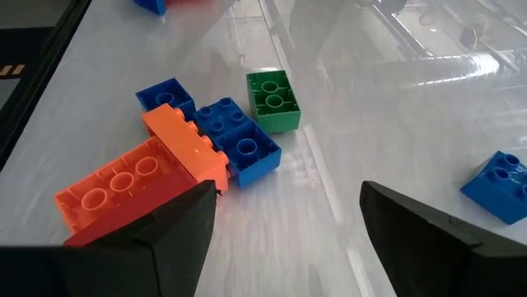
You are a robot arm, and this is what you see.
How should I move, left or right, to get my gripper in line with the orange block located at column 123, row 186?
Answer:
Confirmed: left.
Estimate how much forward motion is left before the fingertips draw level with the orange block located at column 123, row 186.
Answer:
That'd be 0.038 m.
